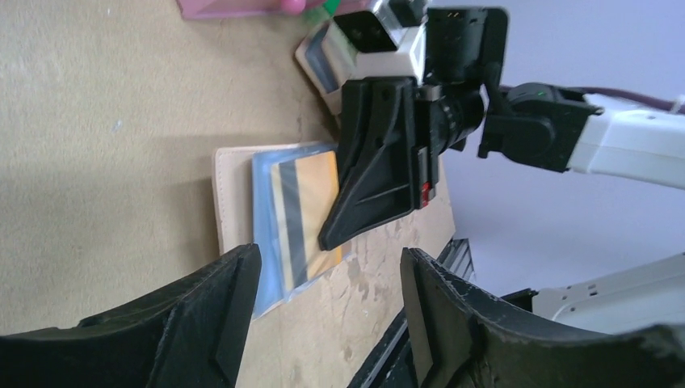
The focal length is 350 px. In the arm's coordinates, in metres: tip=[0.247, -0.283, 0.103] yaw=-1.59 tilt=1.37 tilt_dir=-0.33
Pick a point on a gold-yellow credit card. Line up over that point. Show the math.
Gold-yellow credit card: at (311, 194)
Spot straight below the gripper: (193, 271)
Error right in the picture ≈ 0.046 m
Error up in the picture ≈ 0.052 m
Picture right, in the arm's axes = (cos(yaw), sin(yaw)) = (cos(-1.59), sin(-1.59)) = (-0.019, -1.000)
Picture up, in the arm's axes = (-sin(yaw), cos(yaw)) = (1.000, -0.019)
Move = error right * picture right + error up * picture up = 0.046 * (-0.019, -1.000) + 0.052 * (1.000, -0.019) = (0.051, -0.047) m
Goal = tip + move = (0.247, -0.283) + (0.051, -0.047) = (0.298, -0.330) m
Distance to move = sqrt(0.051^2 + (-0.047)^2) = 0.069 m
Already lined up (within 0.02 m)? 0.069 >= 0.02, so no
